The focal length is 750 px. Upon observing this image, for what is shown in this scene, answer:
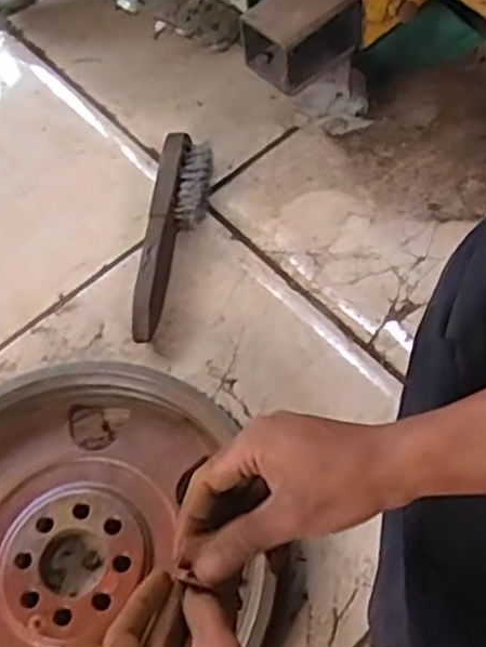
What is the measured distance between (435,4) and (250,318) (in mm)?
382

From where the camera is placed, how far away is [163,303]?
72.2 cm

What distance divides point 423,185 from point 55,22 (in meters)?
0.499

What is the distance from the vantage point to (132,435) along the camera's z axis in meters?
0.644

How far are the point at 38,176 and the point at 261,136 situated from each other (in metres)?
0.245

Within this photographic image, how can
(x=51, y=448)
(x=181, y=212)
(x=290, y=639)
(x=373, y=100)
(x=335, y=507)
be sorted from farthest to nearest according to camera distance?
1. (x=373, y=100)
2. (x=181, y=212)
3. (x=51, y=448)
4. (x=290, y=639)
5. (x=335, y=507)

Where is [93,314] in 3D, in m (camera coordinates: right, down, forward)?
(-0.142, -0.009, 0.729)

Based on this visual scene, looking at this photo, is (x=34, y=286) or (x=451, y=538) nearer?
(x=451, y=538)

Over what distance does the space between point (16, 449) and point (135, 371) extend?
124mm

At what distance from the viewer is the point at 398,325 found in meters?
0.688

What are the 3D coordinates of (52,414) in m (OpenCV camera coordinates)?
(-0.163, 0.078, 0.661)

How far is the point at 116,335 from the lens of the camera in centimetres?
71.4

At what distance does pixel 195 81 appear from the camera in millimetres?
852

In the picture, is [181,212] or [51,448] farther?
[181,212]

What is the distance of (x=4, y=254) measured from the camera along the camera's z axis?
77.3 cm

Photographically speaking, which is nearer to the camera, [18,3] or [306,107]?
[306,107]

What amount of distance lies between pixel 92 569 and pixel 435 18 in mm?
629

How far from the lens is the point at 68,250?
2.526 ft

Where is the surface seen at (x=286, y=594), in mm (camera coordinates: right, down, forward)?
(34, 210, 598)

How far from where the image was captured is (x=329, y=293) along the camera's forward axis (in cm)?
72.0

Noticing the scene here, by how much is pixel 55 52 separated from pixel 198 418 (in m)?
0.528

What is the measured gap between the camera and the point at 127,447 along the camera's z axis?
64.0 centimetres

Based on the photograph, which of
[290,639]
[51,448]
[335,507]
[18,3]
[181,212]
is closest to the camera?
[335,507]
